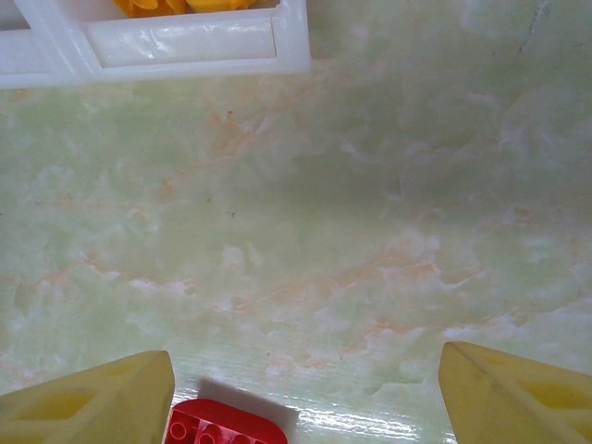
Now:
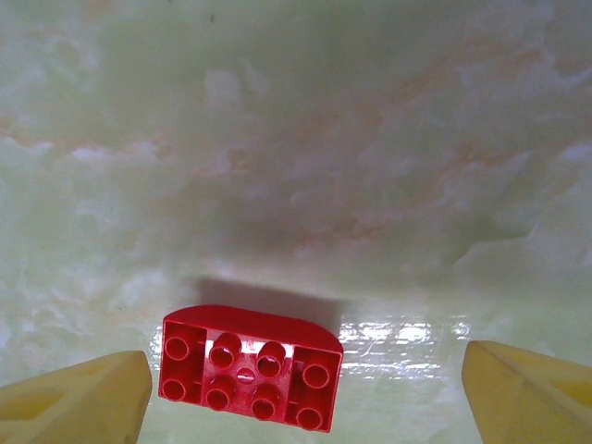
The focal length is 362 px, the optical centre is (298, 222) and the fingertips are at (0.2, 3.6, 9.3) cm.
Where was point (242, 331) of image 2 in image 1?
[223, 423]
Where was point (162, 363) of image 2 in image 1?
[166, 440]
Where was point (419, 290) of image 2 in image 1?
[347, 410]
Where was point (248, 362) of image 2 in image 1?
out of view
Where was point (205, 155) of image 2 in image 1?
[216, 297]
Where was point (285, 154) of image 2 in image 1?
[267, 305]
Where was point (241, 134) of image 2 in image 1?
[241, 288]
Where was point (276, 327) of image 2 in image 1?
[247, 423]
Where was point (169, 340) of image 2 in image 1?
[174, 424]
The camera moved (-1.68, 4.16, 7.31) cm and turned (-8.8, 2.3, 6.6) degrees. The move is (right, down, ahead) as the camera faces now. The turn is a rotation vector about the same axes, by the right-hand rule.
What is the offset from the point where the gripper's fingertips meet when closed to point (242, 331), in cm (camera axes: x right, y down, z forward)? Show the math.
In image 1: (223, 423)
Lens distortion: small, but the point shifts too little to triangulate reliably
Depth by eye ≈ 12.4 cm
Right of the camera = (x − centre x) × depth / focal length = (242 − 298) × 12.4 / 362 = -1.9 cm
Down from the camera = (y − centre y) × depth / focal length = (331 − 222) × 12.4 / 362 = 3.7 cm
Offset = (right, down, depth) − fingertips = (-1.9, 3.7, 12.4) − (0.2, 3.6, 9.3) = (-2.1, 0.1, 3.1) cm
Between the fingers? no
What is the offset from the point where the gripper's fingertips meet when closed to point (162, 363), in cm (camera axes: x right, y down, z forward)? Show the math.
In image 1: (166, 440)
Lens distortion: small, but the point shifts too little to triangulate reliably
Depth by eye ≈ 12.7 cm
Right of the camera = (x − centre x) × depth / focal length = (162 − 298) × 12.7 / 362 = -4.8 cm
Down from the camera = (y − centre y) × depth / focal length = (363 − 222) × 12.7 / 362 = 4.9 cm
Offset = (right, down, depth) − fingertips = (-4.8, 4.9, 12.7) − (0.2, 3.6, 9.3) = (-5.0, 1.3, 3.4) cm
Between the fingers? no
